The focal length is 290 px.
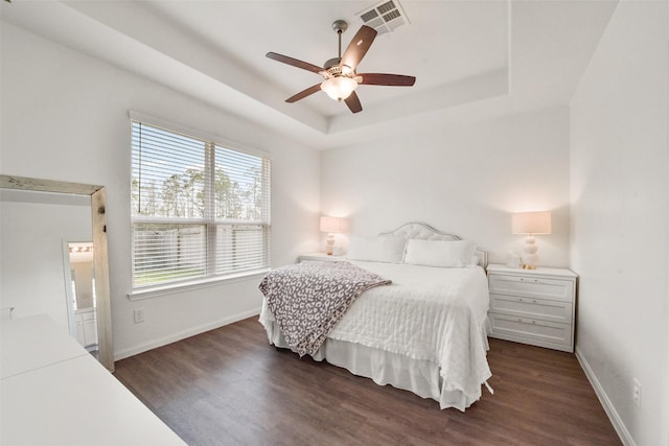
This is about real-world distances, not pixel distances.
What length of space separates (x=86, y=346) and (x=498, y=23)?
411cm

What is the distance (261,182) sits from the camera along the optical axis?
3955 millimetres

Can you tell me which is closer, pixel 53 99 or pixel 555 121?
pixel 53 99

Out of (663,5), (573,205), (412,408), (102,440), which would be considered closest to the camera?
(102,440)

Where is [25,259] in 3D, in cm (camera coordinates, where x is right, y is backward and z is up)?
(-207, -191, -25)

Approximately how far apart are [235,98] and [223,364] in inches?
104

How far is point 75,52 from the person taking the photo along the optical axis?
2301 millimetres

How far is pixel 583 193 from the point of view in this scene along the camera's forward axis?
101 inches

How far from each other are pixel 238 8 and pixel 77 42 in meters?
1.27

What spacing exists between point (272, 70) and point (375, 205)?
237cm

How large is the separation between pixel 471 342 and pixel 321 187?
3.66 m

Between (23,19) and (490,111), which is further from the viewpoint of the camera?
(490,111)

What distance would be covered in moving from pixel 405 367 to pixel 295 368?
2.99 ft

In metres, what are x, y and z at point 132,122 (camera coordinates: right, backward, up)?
(-1.87, -2.64, 0.93)

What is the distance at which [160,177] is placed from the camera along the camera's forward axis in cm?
284

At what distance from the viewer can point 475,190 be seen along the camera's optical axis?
3688 mm

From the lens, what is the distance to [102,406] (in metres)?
0.83

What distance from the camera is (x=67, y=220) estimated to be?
7.06 feet

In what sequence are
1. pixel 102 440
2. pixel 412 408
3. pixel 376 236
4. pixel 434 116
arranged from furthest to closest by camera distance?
pixel 376 236
pixel 434 116
pixel 412 408
pixel 102 440

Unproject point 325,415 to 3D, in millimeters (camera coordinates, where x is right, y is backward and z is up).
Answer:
(-56, -1800, -1214)

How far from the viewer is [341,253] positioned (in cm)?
461

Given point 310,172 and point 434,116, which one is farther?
point 310,172

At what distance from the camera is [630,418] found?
1.51 metres
